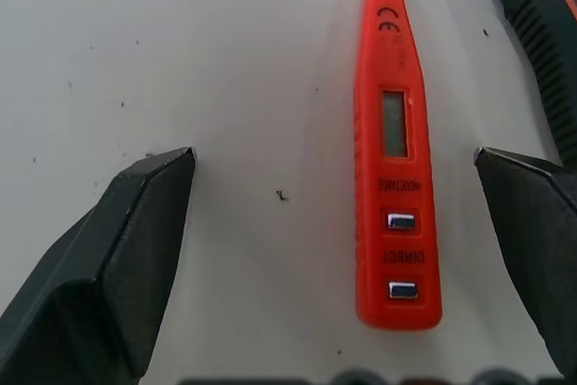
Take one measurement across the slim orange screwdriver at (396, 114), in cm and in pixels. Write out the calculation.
True size ~ 1.6 cm
Edges: (354, 115), (425, 114)
Size in pixels = sqrt((425 - 354)**2 + (115 - 114)**2) = 71 px
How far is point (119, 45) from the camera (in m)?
0.11
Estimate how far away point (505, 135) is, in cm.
10.5
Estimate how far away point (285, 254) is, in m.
0.10
